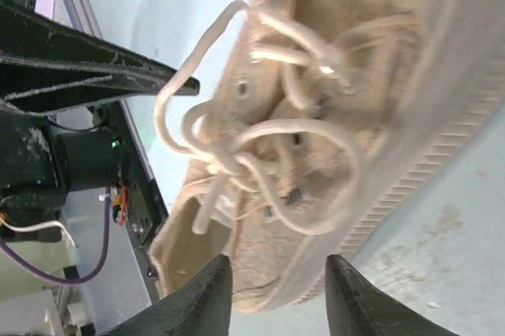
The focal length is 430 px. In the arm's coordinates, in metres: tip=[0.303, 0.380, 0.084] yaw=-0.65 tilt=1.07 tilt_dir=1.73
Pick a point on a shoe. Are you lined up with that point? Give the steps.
Shoe: pixel (378, 62)
Going straight down, the gripper lands at: (408, 226)
Error right in the picture ≈ 0.021 m (measured in the arm's xy plane; from this camera angle, the point appears left of the landing spot)
Error up in the picture ≈ 0.066 m
Picture right, in the arm's axes = (cos(yaw), sin(yaw)) = (cos(-0.65), sin(-0.65)) = (0.796, -0.605)
Picture up, in the arm's axes = (-sin(yaw), cos(yaw)) = (0.605, 0.796)
Move = error right × picture right + error up × picture up = 0.021 × (0.796, -0.605) + 0.066 × (0.605, 0.796) = (0.057, 0.040) m
New position = tip + move = (0.303, 0.380) + (0.057, 0.040) = (0.360, 0.420) m
Distance to move = √(0.057² + 0.040²) = 0.070 m
Lined up (within 0.02 m)? 0.070 ≥ 0.02, so no
